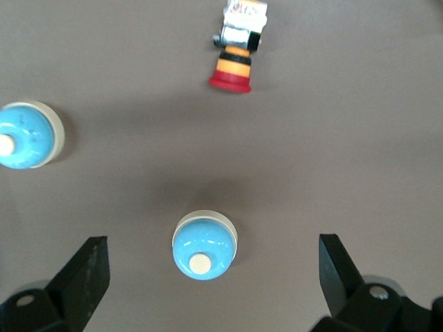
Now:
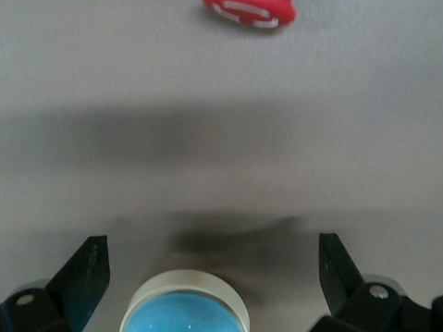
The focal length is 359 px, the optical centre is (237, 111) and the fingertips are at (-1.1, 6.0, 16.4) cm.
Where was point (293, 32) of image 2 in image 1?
[252, 92]
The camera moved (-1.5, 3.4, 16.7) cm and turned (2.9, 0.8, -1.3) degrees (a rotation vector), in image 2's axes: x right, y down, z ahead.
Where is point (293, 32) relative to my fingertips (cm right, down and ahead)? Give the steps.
Match in image 1: (252, 92)
Lens distortion: small
With the camera's turn undone = (252, 92) rotated by (-2.9, -0.8, 1.3) degrees = (247, 110)
Shift in y = 110 - 32 = 78 px
Pixels from centre = 110 - 111 = -1 px
Depth = (focal length × move down - pixels from centre × move ahead) / shift = (359 × 3.4 - (-1) × 16.7) / 78 = (1220.6 - (-16.7)) / 78 = 1237.3 / 78 = 15.9 cm
Right of the camera = (x - centre x) × depth / focal length = (293 - 237) × 15.9 / 359 = 2.5 cm
Down from the camera = (y - centre y) × depth / focal length = (32 - 111) × 15.9 / 359 = -3.5 cm
Offset = (right, down, depth) - fingertips = (2.5, -3.5, 15.9) - (-1.1, 6.0, 16.4) = (3.6, -9.5, -0.5) cm
If I closed now, would that point be between the fingertips? no
